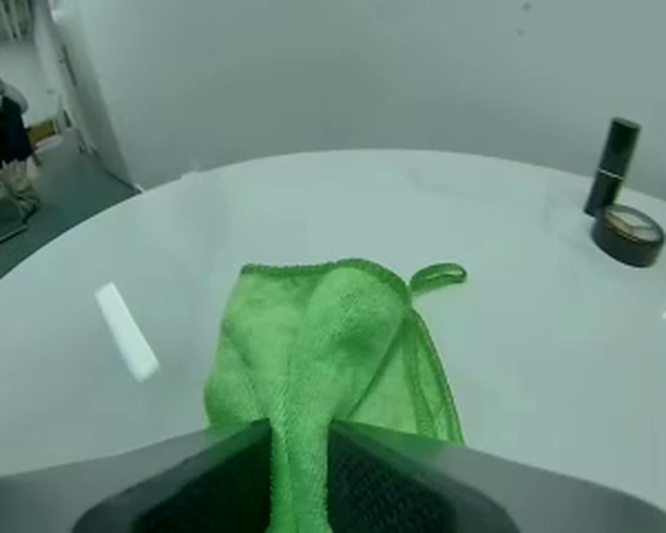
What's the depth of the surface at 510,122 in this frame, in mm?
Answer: Roughly 339 millimetres
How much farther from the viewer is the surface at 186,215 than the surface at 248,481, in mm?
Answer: Roughly 163 millimetres
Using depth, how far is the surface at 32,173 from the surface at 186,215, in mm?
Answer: Roughly 4233 millimetres
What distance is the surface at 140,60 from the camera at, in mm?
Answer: Roughly 998 millimetres
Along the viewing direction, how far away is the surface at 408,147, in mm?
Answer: Roughly 451 millimetres
